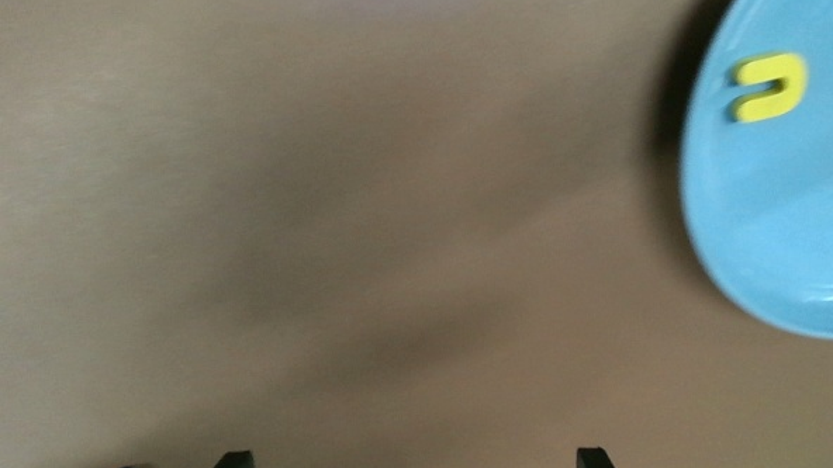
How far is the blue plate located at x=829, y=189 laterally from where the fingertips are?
right 17.3 cm
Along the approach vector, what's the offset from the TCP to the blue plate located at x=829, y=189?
around 7.6 cm
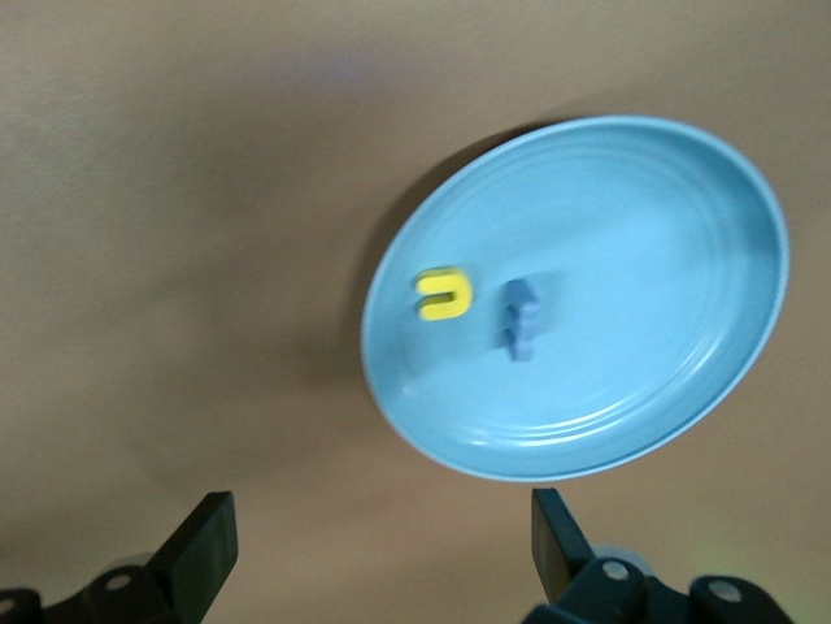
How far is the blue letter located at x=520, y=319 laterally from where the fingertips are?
right 6.0 cm
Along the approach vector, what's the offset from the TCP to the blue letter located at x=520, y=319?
around 8.1 cm
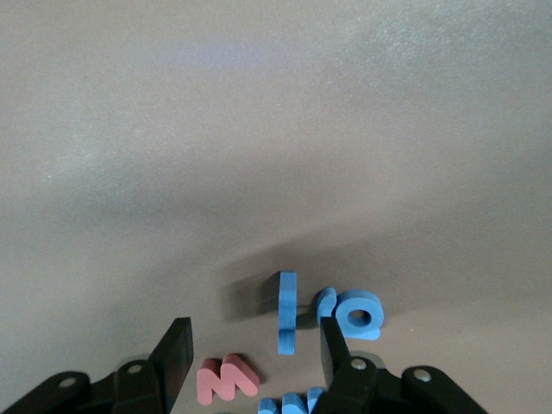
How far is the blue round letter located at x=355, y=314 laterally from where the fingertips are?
right 5.1 cm
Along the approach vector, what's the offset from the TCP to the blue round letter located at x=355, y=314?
around 0.7 cm
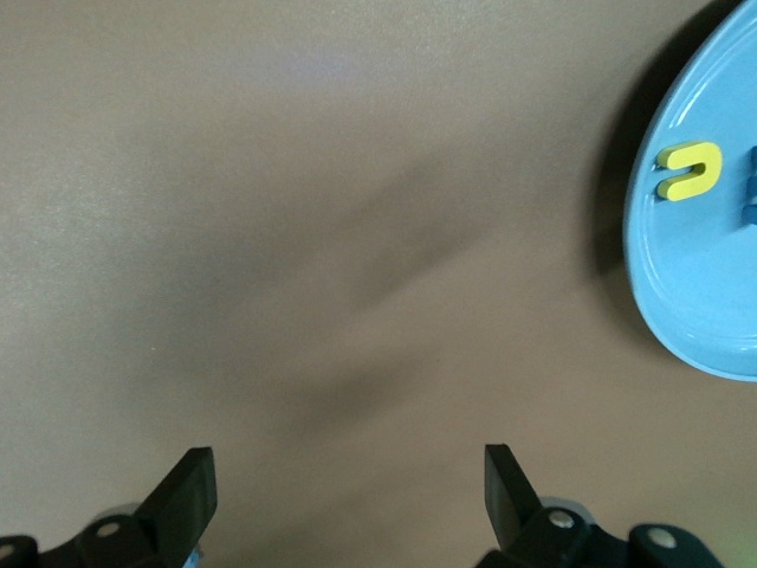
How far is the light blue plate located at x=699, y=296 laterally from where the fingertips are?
right 17.5 cm
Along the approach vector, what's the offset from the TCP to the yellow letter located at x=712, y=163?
around 4.6 cm
